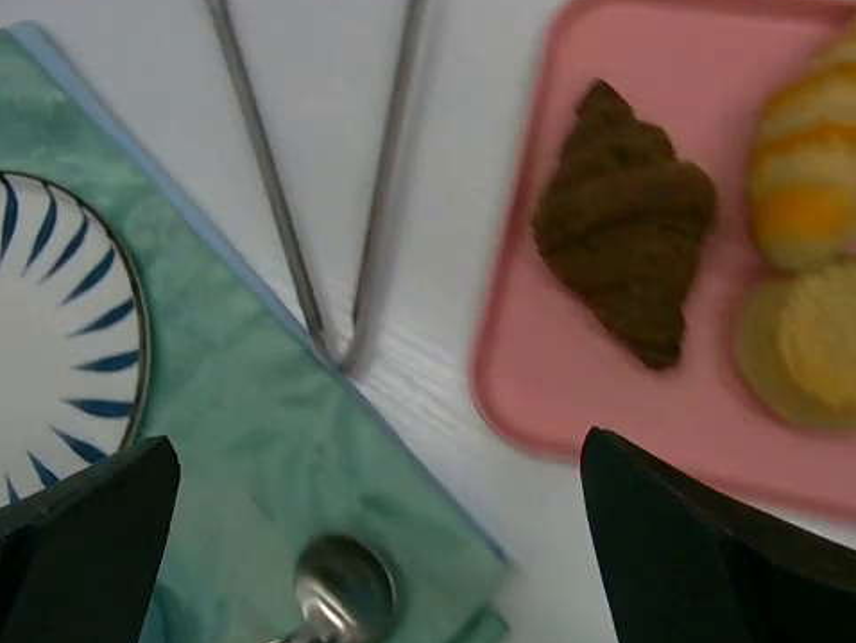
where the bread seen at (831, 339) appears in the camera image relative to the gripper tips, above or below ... above
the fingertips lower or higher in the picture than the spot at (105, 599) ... higher
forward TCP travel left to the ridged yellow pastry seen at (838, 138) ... 0.132 metres
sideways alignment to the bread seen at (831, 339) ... 0.159 metres right
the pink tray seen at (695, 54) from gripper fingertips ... 0.267 metres
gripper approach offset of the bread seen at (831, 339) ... 0.083 metres
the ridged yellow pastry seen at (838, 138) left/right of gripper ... right
